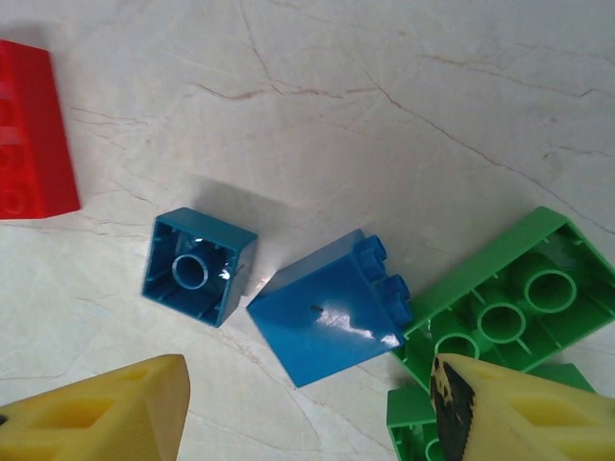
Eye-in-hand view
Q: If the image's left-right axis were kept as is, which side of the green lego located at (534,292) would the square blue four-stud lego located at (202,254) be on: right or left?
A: left
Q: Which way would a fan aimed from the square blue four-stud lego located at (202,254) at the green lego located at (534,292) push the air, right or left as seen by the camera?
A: right
